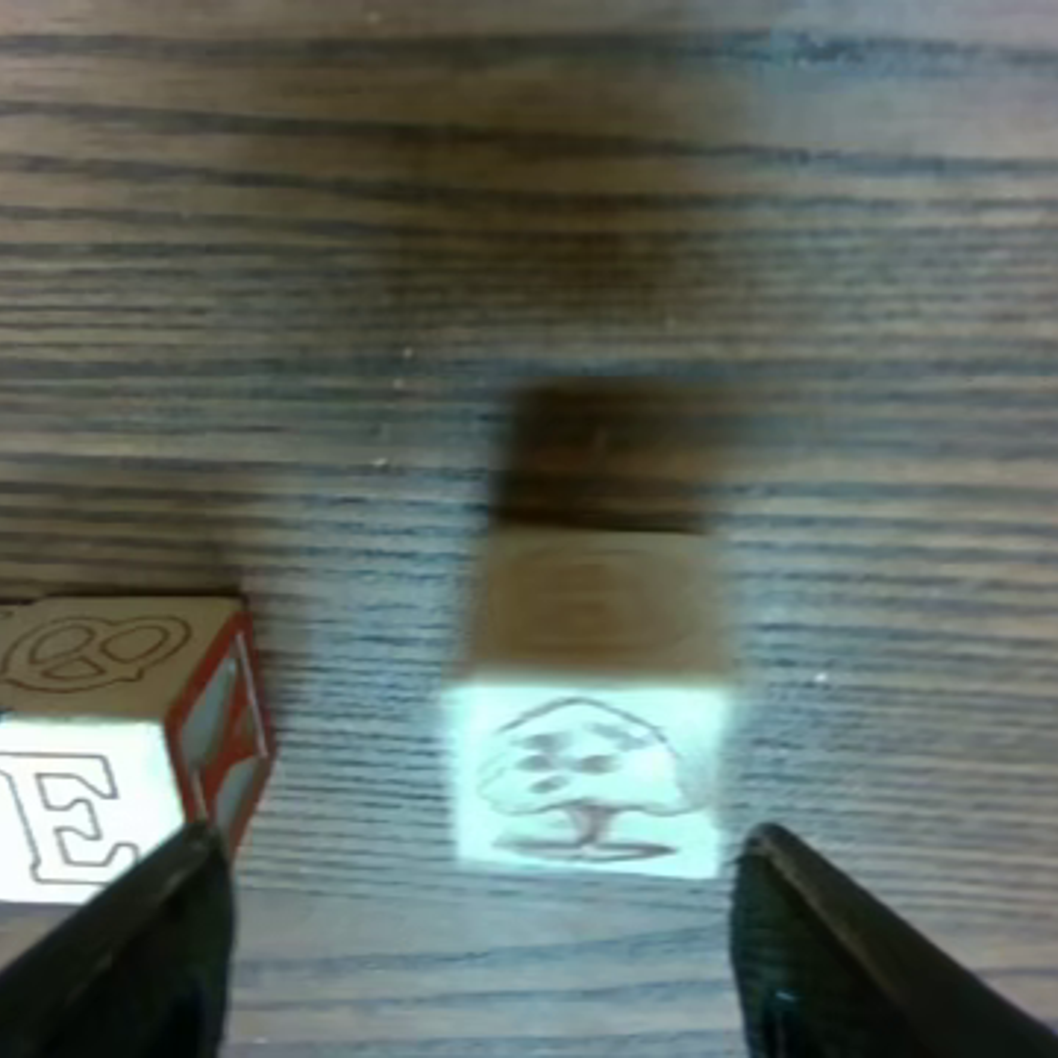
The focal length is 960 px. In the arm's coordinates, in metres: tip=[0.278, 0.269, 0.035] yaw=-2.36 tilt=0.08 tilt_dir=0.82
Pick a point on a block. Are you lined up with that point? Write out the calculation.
Block: pixel (589, 700)
Spot straight below the gripper: (486, 798)
Offset right in the image ≈ 0.011 m
Offset up in the image ≈ 0.013 m
Image right, in the arm's axes = (cos(yaw), sin(yaw)) = (cos(-2.36), sin(-2.36)) = (-0.710, -0.704)
Image up, in the arm's axes = (-sin(yaw), cos(yaw)) = (0.704, -0.710)
Move = offset right × image right + offset up × image up = 0.011 × (-0.710, -0.704) + 0.013 × (0.704, -0.710) = (0.001, -0.017) m
New position = tip + move = (0.278, 0.269) + (0.001, -0.017) = (0.279, 0.252) m
Distance to move = √(0.001² + (-0.017)²) = 0.017 m
Lined up (within 0.02 m)? 0.017 < 0.02, so yes
